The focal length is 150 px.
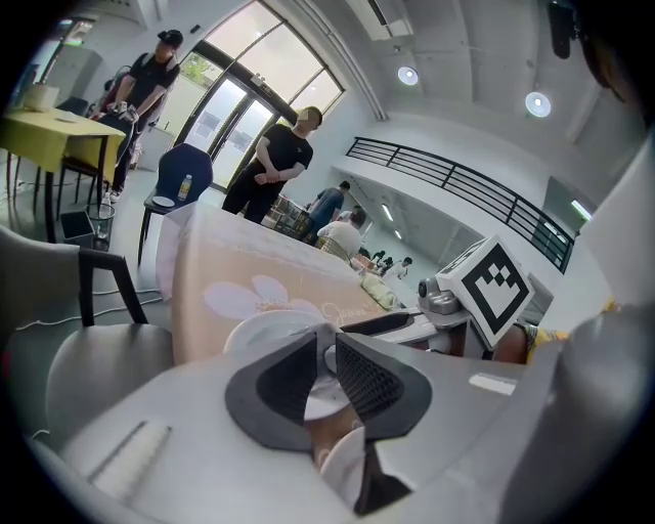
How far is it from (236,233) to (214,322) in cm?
23.8

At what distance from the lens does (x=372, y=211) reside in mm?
5205

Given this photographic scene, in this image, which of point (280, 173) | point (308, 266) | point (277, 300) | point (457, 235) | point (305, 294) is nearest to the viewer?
point (277, 300)

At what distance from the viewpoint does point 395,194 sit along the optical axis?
3.948 m

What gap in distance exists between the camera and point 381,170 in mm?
3764

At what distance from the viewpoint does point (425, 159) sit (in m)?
3.110

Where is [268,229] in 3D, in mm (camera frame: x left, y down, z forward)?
(191, -96, 483)

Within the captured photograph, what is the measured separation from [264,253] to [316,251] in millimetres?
319

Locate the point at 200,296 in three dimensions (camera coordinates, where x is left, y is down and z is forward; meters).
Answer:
(0.137, 0.040, 0.137)

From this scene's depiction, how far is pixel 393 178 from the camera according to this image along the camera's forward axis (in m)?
3.539

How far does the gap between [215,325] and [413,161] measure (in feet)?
15.426

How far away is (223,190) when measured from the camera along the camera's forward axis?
11.106 feet

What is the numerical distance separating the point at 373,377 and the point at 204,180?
1.487 meters

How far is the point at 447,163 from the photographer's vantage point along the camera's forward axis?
108.85 inches

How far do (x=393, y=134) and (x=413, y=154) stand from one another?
3.508 feet

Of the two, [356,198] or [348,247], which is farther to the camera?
[356,198]

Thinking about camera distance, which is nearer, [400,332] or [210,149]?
[400,332]

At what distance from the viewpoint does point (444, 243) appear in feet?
12.997

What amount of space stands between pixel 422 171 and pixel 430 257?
295.1 cm

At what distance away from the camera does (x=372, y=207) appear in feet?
16.947

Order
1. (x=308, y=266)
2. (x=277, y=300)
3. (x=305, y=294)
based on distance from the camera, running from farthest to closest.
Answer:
1. (x=308, y=266)
2. (x=305, y=294)
3. (x=277, y=300)

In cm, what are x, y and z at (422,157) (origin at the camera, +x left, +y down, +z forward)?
(-242.1, -260.7, 316.3)
